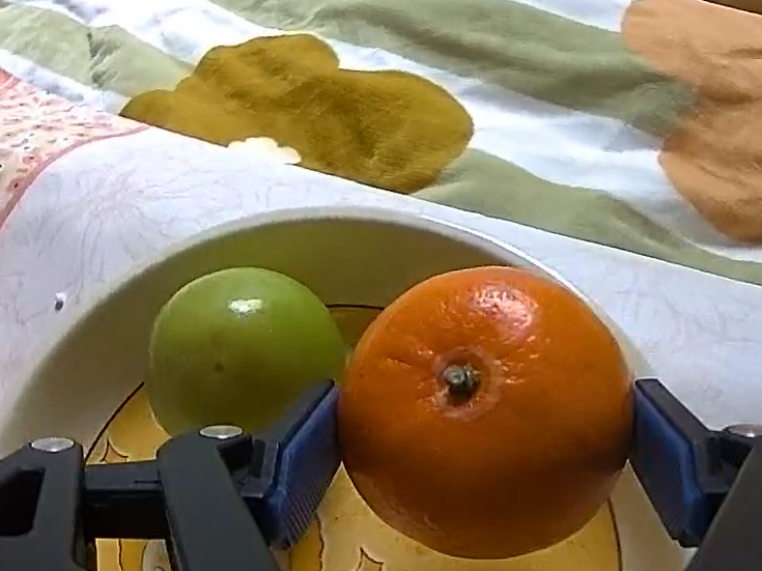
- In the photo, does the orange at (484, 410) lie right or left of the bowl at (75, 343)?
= right
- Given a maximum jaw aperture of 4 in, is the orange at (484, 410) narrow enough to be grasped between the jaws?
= yes
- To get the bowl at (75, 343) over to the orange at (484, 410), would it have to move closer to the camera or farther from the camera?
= closer
